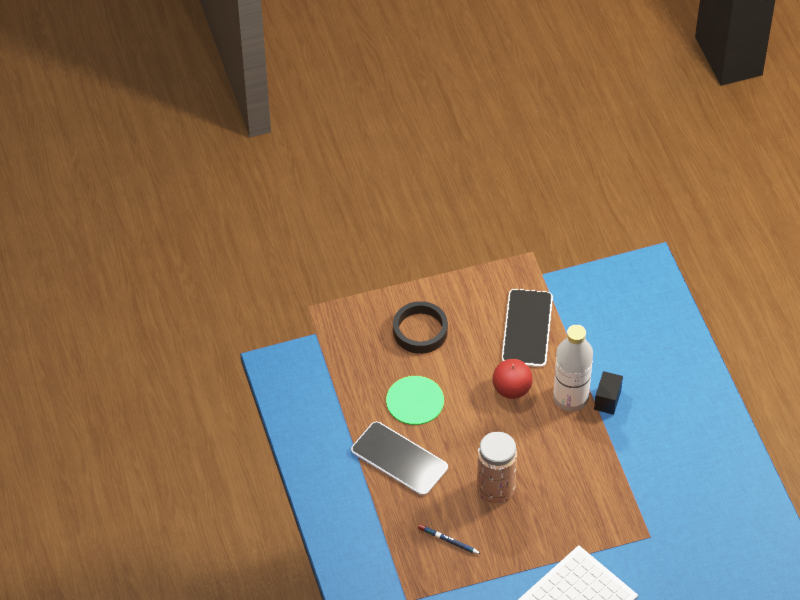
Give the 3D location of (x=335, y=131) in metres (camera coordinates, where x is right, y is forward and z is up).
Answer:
(-0.147, 5.607, 0.385)

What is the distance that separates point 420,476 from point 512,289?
418 millimetres

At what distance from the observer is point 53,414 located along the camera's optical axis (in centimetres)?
515.5

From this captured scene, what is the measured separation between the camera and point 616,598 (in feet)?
12.850

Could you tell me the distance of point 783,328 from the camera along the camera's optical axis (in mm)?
5272

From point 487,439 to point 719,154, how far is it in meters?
1.789

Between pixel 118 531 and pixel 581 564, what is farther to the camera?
pixel 118 531

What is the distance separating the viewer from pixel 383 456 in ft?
13.414

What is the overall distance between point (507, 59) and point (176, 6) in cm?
80.2

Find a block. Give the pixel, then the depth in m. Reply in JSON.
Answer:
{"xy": [608, 392], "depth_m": 4.117}

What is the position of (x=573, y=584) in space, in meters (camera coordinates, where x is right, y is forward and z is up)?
(0.278, 3.934, -0.456)

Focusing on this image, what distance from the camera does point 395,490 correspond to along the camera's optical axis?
405.9 cm

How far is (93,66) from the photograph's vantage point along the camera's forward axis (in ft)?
18.795

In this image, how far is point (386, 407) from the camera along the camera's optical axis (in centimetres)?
415.6

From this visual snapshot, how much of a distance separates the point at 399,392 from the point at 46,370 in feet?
4.242

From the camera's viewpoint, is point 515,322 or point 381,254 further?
point 381,254

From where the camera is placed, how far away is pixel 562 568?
395.0cm

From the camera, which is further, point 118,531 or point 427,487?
point 118,531
